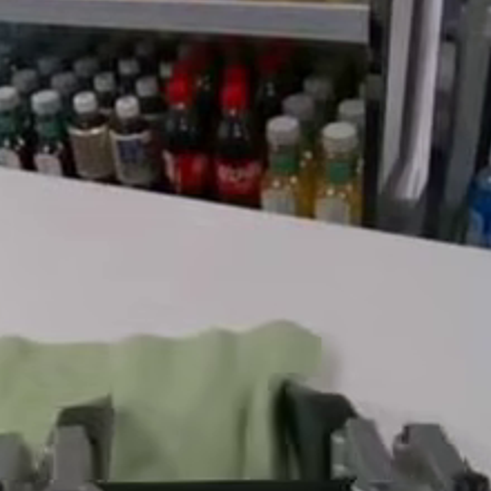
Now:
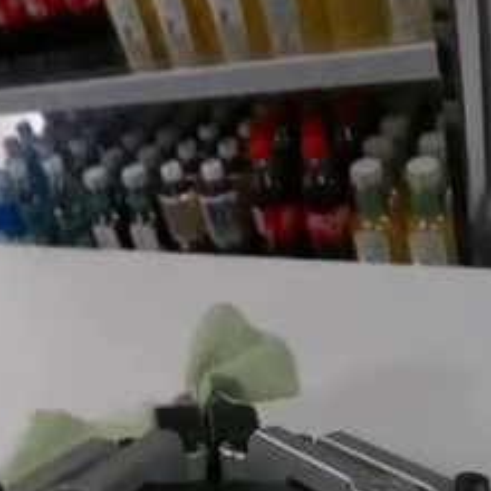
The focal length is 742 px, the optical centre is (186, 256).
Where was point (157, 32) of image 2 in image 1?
out of view
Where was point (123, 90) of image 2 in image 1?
[44, 8]
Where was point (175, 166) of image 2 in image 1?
[90, 97]
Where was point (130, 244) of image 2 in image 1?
[35, 170]
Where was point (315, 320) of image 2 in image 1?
[202, 276]
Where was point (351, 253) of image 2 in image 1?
[260, 208]
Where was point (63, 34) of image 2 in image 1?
out of view
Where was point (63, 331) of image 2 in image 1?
out of view
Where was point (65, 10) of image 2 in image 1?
out of view
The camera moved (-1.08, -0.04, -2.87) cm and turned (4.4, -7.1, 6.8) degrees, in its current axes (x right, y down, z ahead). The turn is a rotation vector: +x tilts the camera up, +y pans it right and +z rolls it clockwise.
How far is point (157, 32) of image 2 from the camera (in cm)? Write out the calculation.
Same point in image 1: out of view, so can't triangulate
Estimated depth ≈ 96.3 cm
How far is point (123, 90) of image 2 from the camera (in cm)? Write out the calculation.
Same point in image 1: (44, 8)
Lens distortion: small
With the camera's turn undone = (44, 8) rotated by (-4.4, 7.1, -6.8) degrees = (116, 86)
Shift in x = 116 − 123 = -7 px, too small to triangulate
Estimated depth ≈ 100.8 cm
